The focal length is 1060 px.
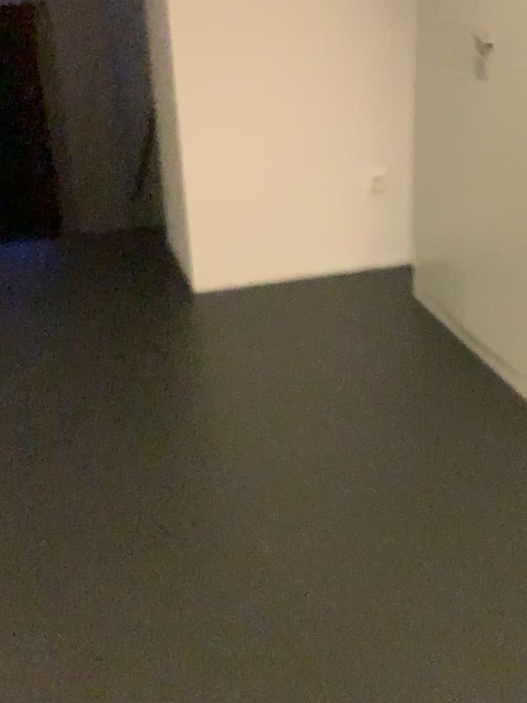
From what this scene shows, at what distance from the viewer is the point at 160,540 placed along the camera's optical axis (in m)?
2.48

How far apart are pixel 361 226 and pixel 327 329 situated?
25.4 inches

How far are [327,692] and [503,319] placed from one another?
1.44m

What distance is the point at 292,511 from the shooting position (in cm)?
257

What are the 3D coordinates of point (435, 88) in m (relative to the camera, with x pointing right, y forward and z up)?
(0.55, 3.37, 0.84)

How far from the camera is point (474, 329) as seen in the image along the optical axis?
130 inches

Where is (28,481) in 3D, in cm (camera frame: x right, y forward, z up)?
(-60, 274, -33)

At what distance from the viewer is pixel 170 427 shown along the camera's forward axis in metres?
2.97

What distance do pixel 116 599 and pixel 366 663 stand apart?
1.88 feet

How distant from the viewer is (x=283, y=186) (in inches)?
154

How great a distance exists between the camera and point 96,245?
457 cm

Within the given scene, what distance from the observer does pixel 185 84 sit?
12.0 ft

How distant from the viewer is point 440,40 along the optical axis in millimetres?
3273

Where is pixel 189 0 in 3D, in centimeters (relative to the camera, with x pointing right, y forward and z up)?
(-24, 355, 116)

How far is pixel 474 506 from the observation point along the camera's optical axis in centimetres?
254
